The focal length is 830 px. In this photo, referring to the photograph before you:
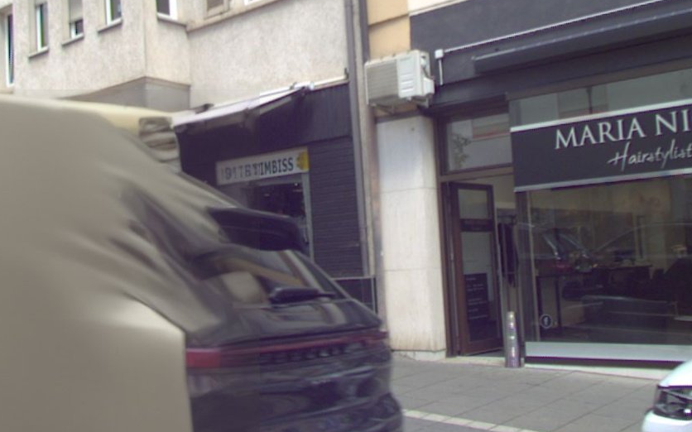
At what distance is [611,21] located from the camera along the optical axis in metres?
8.75

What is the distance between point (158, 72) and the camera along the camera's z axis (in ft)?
39.0

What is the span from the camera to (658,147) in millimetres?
8478

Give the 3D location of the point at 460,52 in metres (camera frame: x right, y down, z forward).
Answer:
(1.31, -1.85, 9.70)

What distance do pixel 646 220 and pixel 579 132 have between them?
915 cm

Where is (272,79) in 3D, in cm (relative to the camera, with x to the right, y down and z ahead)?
(-102, -183, 1136)

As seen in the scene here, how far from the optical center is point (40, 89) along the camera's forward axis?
13237mm

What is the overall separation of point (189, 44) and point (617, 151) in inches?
260

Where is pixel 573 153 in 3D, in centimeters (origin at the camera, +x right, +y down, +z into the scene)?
(239, -64, 897)

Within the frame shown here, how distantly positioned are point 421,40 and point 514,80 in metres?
1.32

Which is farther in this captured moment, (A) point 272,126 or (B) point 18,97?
(B) point 18,97

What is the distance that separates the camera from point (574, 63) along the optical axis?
8.99 metres

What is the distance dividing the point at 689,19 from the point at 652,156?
130cm

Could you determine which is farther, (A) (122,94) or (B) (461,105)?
(A) (122,94)

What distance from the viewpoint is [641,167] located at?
857 cm

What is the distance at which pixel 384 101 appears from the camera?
390 inches

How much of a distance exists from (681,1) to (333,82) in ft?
13.6

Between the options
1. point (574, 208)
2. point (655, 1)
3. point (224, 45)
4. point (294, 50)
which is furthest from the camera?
point (574, 208)

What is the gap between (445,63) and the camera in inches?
387

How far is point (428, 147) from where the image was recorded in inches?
398

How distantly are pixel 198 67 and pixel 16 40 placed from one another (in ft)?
12.3

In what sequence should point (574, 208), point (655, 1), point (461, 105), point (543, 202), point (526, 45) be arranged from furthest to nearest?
point (574, 208), point (543, 202), point (461, 105), point (526, 45), point (655, 1)

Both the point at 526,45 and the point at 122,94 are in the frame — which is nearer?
the point at 526,45
